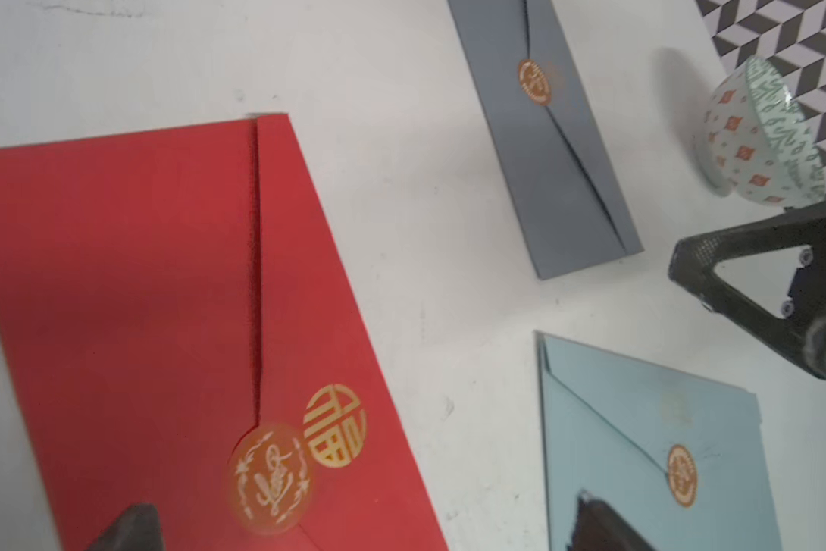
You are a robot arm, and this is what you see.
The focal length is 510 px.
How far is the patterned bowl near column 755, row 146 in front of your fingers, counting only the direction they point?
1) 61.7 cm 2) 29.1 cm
2)
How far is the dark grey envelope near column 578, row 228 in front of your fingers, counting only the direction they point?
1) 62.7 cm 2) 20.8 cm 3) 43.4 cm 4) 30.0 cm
2)
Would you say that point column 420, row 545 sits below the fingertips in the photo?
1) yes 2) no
1)
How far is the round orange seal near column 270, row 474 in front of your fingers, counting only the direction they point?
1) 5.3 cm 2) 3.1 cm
1)
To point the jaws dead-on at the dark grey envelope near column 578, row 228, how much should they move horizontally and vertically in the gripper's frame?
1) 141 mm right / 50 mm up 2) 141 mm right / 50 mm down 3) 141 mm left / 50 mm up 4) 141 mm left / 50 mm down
2)
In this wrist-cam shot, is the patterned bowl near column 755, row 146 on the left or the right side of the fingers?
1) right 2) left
1)
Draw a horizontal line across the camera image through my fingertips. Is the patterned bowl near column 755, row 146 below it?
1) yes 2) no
2)
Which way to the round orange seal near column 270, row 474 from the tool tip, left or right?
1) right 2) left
2)
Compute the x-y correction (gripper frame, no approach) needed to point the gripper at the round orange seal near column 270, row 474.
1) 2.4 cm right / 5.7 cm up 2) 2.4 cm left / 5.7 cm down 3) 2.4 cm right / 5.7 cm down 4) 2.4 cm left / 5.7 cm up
2)
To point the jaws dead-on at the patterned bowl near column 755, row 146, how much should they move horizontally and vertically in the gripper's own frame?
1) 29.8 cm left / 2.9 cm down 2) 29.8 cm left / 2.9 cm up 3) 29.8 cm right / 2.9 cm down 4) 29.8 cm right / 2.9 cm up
3)
